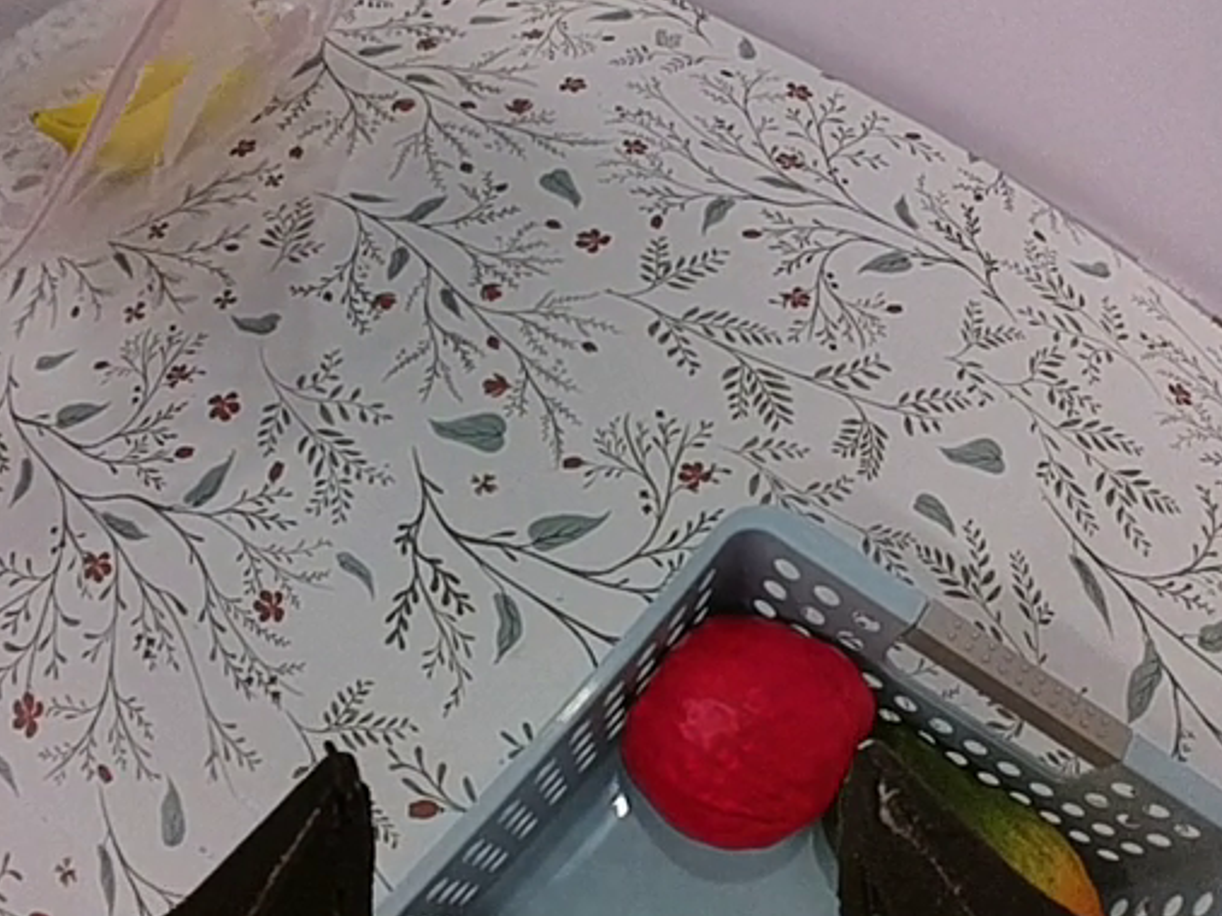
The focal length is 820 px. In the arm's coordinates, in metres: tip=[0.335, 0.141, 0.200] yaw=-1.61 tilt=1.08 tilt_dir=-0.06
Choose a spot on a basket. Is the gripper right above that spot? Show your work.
Basket: at (557, 866)
Going straight down, the gripper lands at: (592, 855)
Offset right in the image ≈ -0.012 m
Offset up in the image ≈ -0.003 m
Image right, in the arm's axes = (cos(yaw), sin(yaw)) = (cos(-1.61), sin(-1.61)) = (-0.039, -0.999)
Image up, in the arm's axes = (-sin(yaw), cos(yaw)) = (0.999, -0.039)
Move = offset right × image right + offset up × image up = -0.012 × (-0.039, -0.999) + (-0.003) × (0.999, -0.039) = (-0.003, 0.012) m
New position = tip + move = (0.335, 0.141) + (-0.003, 0.012) = (0.332, 0.153) m
Length of the move = √((-0.003)² + 0.012²) = 0.012 m
Lined up (within 0.02 m)? 0.012 < 0.02, so yes
